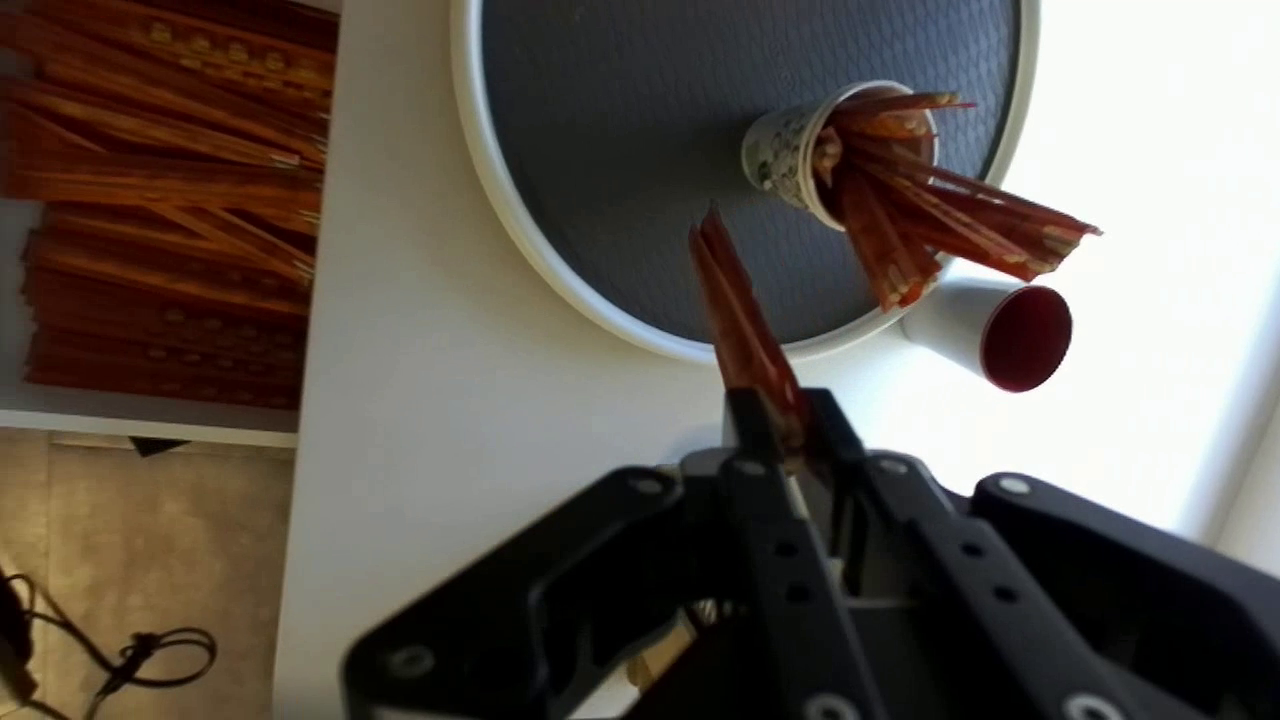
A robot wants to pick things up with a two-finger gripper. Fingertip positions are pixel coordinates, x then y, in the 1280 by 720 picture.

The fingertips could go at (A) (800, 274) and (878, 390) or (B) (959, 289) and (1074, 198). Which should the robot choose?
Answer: B

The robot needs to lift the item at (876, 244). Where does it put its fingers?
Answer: [[972, 150], [994, 298]]

